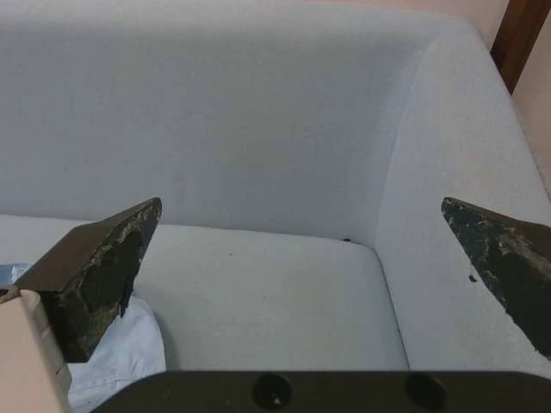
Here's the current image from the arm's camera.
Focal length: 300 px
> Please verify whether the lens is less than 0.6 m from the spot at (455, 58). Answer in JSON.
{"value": true}
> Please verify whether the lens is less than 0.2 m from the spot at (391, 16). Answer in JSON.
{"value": false}
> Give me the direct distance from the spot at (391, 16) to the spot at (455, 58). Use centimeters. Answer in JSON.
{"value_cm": 10}
